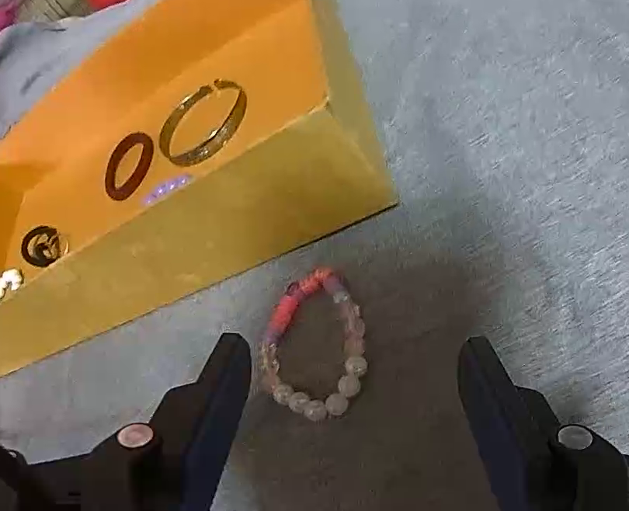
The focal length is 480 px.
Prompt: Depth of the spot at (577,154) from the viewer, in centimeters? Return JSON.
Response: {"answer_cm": 15.6}

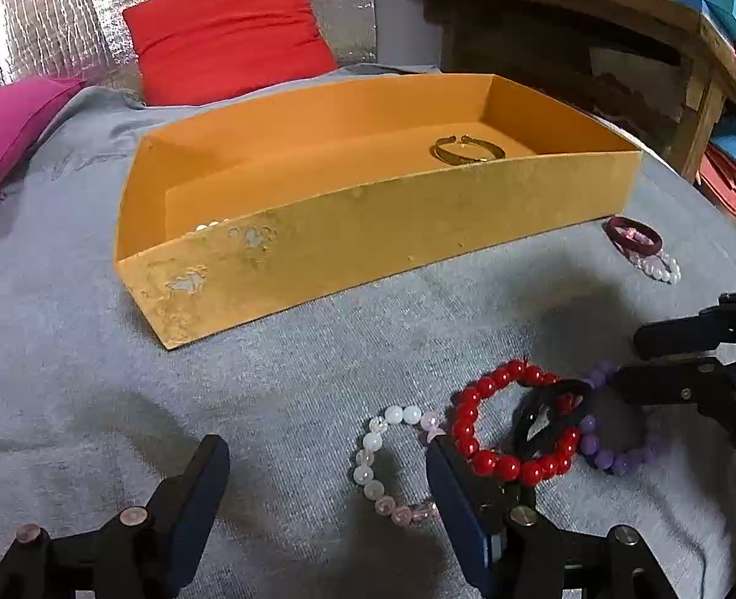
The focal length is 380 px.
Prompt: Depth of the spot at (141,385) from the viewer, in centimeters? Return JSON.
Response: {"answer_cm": 16.4}

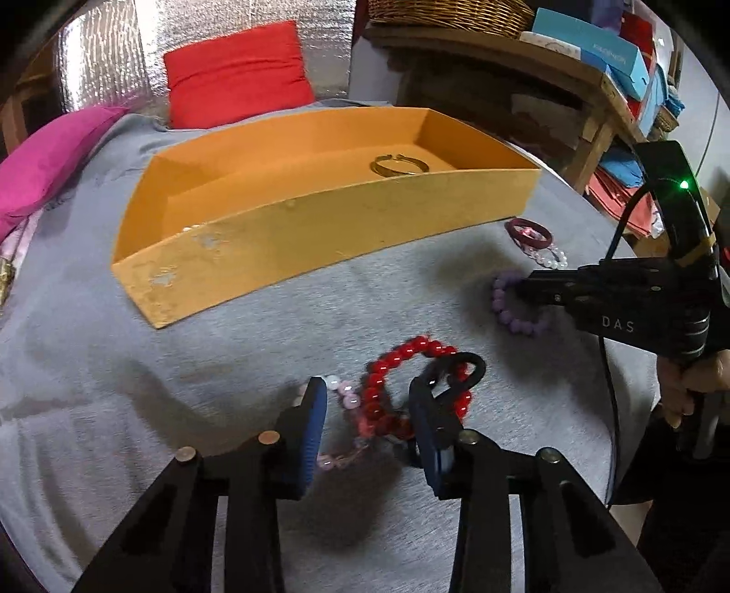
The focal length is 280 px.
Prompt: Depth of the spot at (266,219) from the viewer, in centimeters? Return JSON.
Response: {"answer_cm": 13.9}

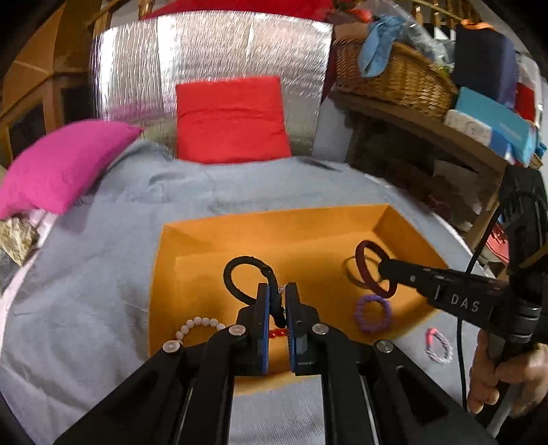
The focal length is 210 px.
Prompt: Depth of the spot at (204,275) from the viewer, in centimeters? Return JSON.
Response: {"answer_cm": 26.0}

